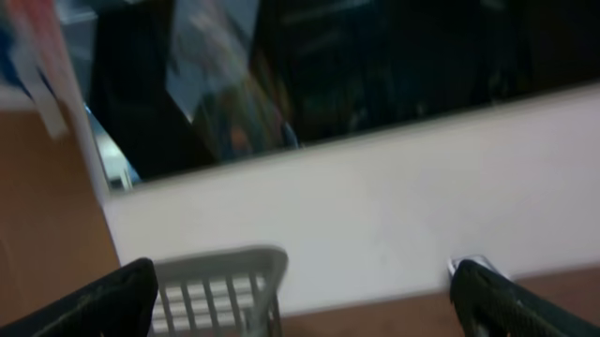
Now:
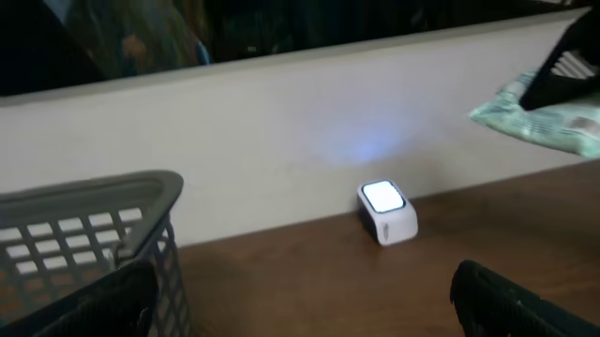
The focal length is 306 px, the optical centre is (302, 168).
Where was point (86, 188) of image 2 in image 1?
[210, 259]
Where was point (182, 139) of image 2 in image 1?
[276, 211]
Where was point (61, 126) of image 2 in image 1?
[183, 204]
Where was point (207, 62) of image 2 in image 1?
[296, 145]
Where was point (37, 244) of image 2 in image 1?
[171, 306]
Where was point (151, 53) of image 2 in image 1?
[252, 141]
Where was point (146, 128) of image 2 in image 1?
[247, 203]
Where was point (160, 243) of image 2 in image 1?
[270, 313]
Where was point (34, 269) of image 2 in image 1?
[166, 327]
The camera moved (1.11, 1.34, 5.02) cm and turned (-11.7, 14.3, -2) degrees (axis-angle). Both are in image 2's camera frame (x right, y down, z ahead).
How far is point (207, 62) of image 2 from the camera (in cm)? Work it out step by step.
In image 1: (296, 145)
Lens distortion: small
Without the rotation = (296, 145) rotated by (11.7, -14.3, 2) degrees = (218, 76)
Disparity in y = 76 - 62 = 14 px
Pixels from centre = 76 - 168 = -92 px
Depth = (focal length * move down - pixels from centre * move ahead) / disparity = (306 * 1.34 - (-92) * 5.02) / 14 = (410.04 - (-461.84)) / 14 = 871.88 / 14 = 62.3 cm
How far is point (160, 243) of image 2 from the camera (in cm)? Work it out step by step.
In image 1: (270, 313)
Lens distortion: small
Without the rotation = (270, 313) rotated by (11.7, -14.3, 2) degrees = (190, 246)
Disparity in x = 190 - 160 = 30 px
Pixels from centre = 190 - 302 = -112 px
Depth = (focal length * move right - pixels from centre * move ahead) / disparity = (306 * 1.11 - (-112) * 5.02) / 30 = (339.66 - (-562.24)) / 30 = 901.9 / 30 = 30.1 cm
